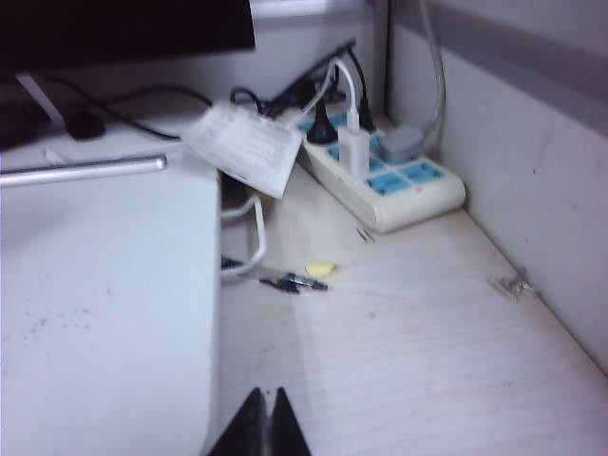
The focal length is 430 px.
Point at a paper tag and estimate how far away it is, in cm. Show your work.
Position in the image: (242, 147)
Edge pixels: (192, 122), (293, 167)
Apparent span = sqrt((293 - 192)^2 + (167 - 122)^2) = 111 px
Physical span ≈ 10.8 cm
Depth = focal length * physical span / apparent span = 430 * 10.8 / 111 = 41.8 cm
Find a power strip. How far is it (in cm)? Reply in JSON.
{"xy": [380, 176], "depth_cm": 41.5}
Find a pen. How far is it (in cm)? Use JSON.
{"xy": [294, 281], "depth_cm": 34.5}
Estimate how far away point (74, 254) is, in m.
0.300
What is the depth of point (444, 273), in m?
0.346
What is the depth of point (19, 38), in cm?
37.8
